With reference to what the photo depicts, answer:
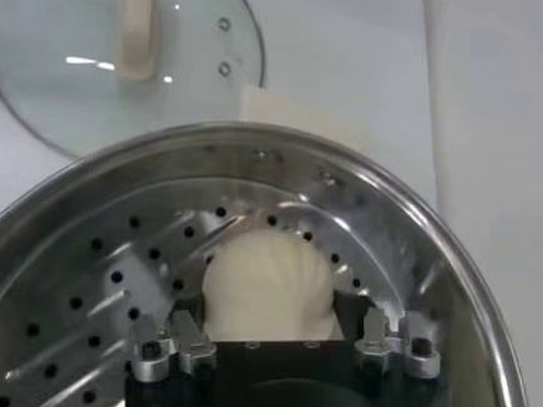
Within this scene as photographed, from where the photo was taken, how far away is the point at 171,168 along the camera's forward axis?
0.23m

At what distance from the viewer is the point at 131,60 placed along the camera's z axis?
39.0cm

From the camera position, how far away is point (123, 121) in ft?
1.32

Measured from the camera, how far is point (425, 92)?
557 mm

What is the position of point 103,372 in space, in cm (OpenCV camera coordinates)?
(-9.1, 9.2, 21.7)

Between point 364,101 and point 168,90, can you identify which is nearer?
point 168,90

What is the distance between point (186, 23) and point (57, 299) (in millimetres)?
349

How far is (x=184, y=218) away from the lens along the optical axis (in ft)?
0.83

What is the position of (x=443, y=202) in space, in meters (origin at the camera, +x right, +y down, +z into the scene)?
(0.215, -0.001, 0.522)

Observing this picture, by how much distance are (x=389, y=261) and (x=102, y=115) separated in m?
0.30

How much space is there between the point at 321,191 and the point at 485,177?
303mm

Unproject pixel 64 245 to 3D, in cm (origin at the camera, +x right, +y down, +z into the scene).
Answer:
(-11.5, 2.4, 22.1)

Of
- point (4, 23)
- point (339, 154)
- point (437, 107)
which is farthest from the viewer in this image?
point (437, 107)

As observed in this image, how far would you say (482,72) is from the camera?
0.50 metres

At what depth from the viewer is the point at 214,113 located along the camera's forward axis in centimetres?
44.0

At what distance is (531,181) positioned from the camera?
17.01 inches

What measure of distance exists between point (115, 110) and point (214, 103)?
0.10 metres

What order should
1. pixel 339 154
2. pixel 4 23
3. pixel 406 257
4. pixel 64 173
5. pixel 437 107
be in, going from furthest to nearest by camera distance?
pixel 437 107, pixel 4 23, pixel 406 257, pixel 339 154, pixel 64 173

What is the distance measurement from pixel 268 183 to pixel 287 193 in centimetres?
1.5

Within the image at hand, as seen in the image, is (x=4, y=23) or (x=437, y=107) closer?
(x=4, y=23)

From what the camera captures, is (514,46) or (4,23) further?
(514,46)

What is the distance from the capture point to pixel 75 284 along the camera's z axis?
222 mm

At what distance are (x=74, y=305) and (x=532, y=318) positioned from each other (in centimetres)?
41.6
